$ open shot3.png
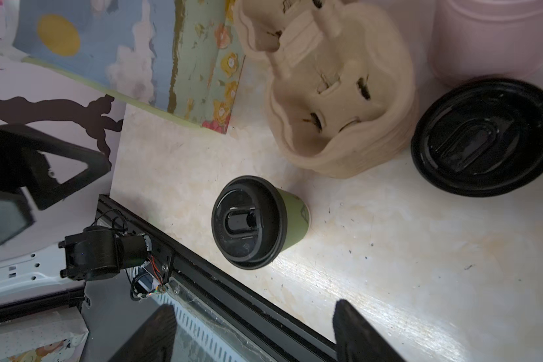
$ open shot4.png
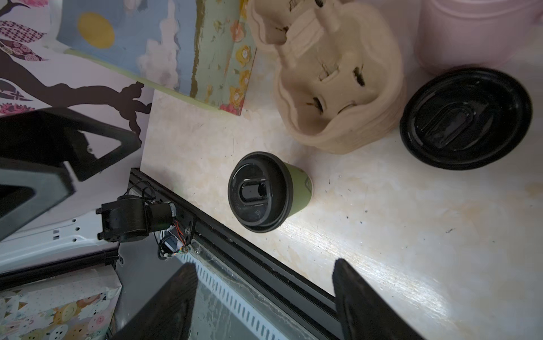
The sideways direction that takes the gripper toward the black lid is right.
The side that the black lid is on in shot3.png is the right.
